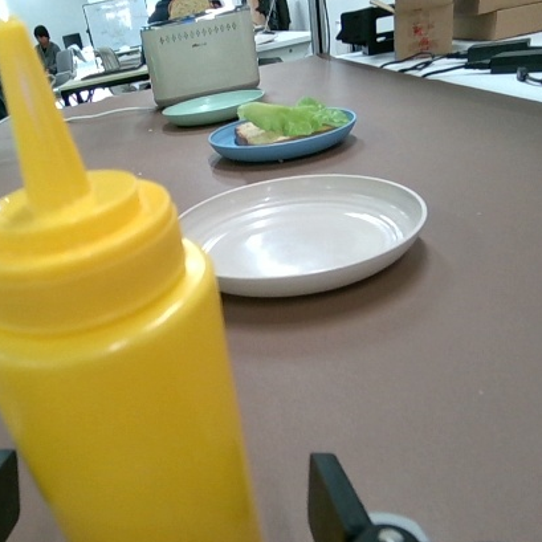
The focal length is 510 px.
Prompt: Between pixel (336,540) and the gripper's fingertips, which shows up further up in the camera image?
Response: In the camera image, the gripper's fingertips appear further up.

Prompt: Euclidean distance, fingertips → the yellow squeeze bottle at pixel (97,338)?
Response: My estimate: 10.0cm.

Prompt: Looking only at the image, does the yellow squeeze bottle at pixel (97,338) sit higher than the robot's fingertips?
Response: Yes.

